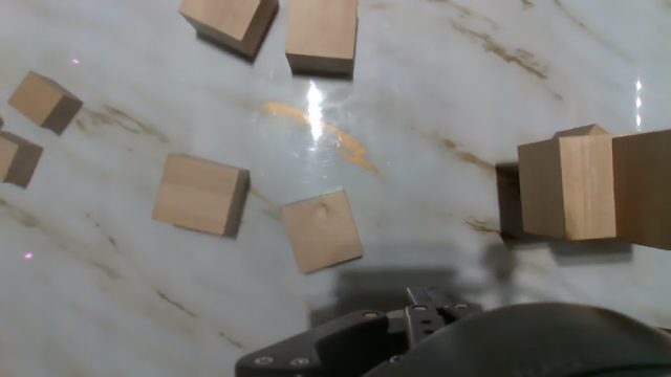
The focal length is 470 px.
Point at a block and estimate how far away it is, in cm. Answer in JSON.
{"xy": [201, 197], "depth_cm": 33.3}
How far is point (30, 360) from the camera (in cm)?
37.7
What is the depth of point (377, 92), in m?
0.385
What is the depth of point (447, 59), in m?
0.386
